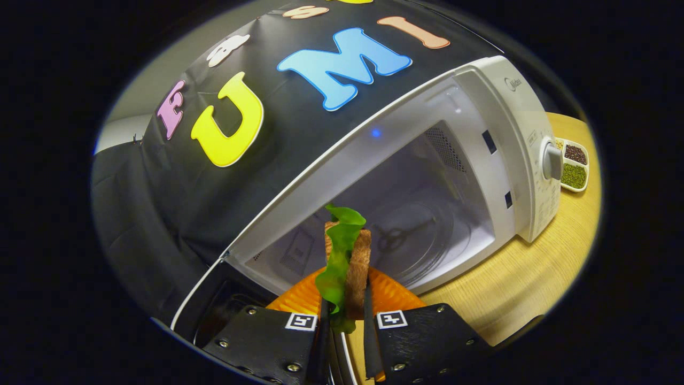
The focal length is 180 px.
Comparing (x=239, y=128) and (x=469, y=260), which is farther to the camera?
(x=239, y=128)

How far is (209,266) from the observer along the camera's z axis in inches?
22.71

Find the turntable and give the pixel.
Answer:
(422, 240)

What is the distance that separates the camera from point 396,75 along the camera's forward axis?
1.145ft

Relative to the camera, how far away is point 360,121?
0.400m

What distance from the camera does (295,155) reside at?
43.2 centimetres

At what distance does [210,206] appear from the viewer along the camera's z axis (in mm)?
496

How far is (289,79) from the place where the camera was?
36.6 centimetres

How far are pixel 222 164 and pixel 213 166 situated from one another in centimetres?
5.2

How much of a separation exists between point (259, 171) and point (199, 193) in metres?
0.321

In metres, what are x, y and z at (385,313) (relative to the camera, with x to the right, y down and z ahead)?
(0.020, 0.063, 0.061)

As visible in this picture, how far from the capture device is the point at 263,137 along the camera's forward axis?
1.367ft

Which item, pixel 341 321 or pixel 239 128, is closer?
pixel 341 321

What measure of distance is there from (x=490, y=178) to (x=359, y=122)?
36.4cm

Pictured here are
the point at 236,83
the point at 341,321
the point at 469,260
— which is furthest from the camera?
the point at 236,83

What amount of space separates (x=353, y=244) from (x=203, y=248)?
816mm

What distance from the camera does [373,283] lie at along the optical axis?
10.3 centimetres

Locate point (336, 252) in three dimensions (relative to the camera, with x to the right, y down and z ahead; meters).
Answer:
(-0.005, 0.044, 0.110)
